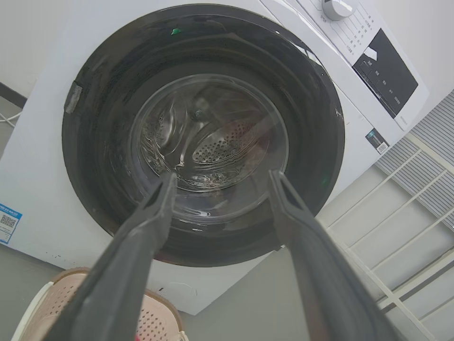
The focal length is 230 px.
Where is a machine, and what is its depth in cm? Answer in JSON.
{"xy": [220, 91], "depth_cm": 42.5}
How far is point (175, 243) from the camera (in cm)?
48.8
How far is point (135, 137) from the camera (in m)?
0.440
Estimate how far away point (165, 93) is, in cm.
40.2
